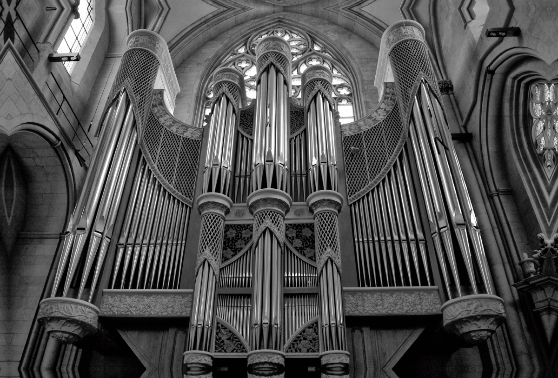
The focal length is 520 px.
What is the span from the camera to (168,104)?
11234 millimetres

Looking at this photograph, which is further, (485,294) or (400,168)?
(400,168)

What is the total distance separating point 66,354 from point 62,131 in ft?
12.4

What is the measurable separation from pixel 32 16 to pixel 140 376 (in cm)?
702

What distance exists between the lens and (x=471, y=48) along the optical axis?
10.3 m

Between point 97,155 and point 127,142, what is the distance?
616mm

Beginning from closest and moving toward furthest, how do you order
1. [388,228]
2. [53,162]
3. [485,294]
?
[485,294], [388,228], [53,162]

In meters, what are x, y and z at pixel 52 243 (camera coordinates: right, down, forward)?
(-4.10, 0.99, 9.39)

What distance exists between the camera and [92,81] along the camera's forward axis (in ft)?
39.8

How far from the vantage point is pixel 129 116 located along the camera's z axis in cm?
904

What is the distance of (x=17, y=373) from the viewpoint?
809cm

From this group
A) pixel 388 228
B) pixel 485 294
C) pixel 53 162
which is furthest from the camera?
pixel 53 162

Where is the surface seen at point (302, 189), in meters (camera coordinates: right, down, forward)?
(0.39, 0.00, 8.47)

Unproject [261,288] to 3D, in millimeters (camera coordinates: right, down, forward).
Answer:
(-228, 1302, 6785)

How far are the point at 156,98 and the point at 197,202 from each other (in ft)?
9.77

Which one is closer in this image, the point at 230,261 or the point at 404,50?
the point at 230,261

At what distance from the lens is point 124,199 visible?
823 cm

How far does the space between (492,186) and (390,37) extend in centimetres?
345

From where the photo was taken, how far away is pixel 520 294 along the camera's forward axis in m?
7.92

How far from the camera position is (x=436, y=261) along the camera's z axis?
286 inches

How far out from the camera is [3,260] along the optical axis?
358 inches

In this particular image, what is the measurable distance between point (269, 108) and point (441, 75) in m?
4.61

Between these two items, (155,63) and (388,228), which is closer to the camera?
(388,228)
